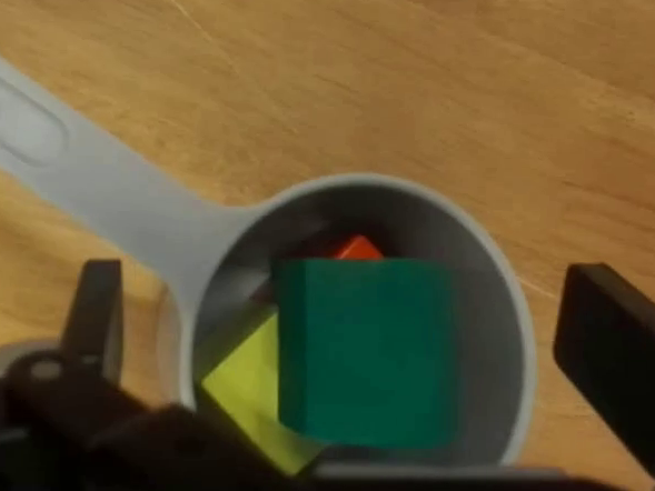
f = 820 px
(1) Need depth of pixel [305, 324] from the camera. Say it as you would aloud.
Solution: eight inches
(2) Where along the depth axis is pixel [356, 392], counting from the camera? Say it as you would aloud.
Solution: eight inches
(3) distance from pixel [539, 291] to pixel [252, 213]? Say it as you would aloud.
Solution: five inches
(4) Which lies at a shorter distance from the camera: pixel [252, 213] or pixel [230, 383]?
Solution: pixel [252, 213]
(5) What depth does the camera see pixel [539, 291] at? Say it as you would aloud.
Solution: eleven inches
